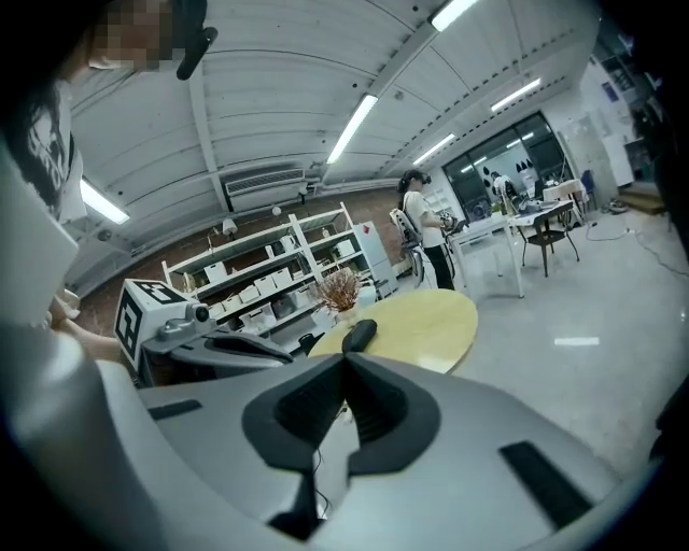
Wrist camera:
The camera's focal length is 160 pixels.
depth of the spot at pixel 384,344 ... 1.4 feet
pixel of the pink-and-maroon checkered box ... Not in this picture
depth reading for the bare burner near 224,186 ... Not visible
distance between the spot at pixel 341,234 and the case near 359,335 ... 7.9 feet
